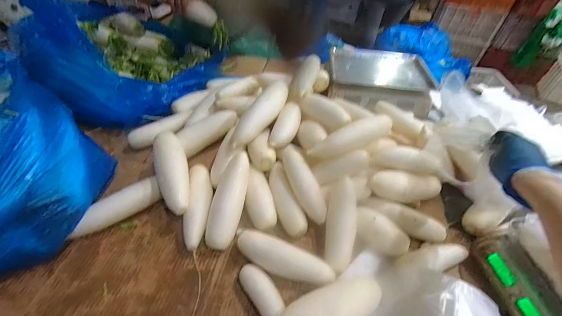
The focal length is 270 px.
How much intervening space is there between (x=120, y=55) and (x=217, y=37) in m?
0.355

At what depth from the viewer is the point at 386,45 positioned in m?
2.219

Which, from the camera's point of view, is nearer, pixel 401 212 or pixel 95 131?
pixel 401 212

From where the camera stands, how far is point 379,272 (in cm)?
56.1

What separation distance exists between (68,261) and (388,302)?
2.049 feet

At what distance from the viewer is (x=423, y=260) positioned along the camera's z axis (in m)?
0.525

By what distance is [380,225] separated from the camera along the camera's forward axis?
563mm

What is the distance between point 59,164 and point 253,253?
42.4 cm

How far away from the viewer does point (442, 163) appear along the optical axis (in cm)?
62.4

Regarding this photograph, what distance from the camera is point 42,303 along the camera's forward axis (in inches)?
19.68

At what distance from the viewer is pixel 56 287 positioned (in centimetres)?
51.6

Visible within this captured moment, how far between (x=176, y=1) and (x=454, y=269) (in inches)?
41.25

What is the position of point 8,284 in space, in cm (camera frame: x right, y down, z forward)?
(-52.2, 24.3, 51.6)

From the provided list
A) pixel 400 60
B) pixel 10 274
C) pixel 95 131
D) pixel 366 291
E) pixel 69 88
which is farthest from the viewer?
pixel 400 60

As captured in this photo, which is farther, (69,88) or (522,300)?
(69,88)

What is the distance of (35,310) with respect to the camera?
0.491m

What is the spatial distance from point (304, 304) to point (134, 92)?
0.720 meters

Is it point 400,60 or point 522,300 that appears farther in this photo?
point 400,60

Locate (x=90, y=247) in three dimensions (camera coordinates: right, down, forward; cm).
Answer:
(-39.7, 18.8, 56.2)

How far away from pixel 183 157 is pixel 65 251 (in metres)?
0.299

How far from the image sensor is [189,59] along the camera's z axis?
3.488 feet

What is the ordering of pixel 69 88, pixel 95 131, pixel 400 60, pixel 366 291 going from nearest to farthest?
pixel 366 291, pixel 69 88, pixel 95 131, pixel 400 60

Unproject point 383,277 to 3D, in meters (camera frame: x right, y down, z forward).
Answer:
(0.207, 0.242, 0.546)
